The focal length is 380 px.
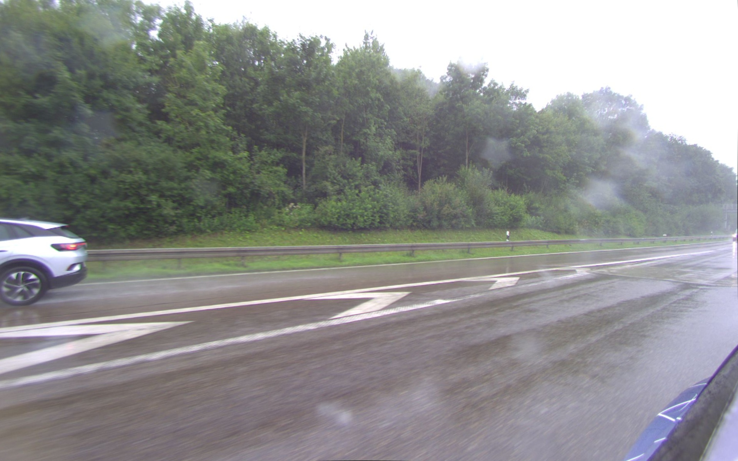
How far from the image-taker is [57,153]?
535 inches

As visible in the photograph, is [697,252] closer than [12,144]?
No

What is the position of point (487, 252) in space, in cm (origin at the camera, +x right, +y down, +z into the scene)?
(667, 139, 2061)

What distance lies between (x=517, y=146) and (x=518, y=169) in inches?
113

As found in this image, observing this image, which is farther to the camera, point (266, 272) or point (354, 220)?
point (354, 220)

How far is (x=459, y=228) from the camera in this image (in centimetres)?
2688

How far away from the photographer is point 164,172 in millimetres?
16006

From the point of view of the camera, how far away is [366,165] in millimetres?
26820

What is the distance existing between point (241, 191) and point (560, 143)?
35.0m

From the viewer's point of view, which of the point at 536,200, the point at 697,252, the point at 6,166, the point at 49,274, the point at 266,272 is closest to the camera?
the point at 49,274

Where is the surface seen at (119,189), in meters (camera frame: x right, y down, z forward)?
(-9.56, -1.35, 14.90)

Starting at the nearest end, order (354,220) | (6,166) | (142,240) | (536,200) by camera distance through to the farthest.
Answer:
1. (6,166)
2. (142,240)
3. (354,220)
4. (536,200)

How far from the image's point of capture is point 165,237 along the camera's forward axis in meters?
16.6

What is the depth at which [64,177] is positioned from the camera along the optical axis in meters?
13.8

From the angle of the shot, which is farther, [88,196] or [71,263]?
[88,196]

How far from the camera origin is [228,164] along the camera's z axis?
1801cm

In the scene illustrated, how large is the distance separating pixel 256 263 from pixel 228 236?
4.56 metres

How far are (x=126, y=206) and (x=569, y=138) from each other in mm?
43516

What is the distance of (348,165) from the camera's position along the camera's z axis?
23.5m

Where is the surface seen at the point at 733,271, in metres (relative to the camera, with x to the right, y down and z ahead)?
(13.64, 1.62, 14.06)

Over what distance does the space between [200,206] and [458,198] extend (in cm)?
1616

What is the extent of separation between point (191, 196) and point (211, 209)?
1200 millimetres

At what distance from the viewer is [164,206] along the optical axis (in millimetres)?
16006
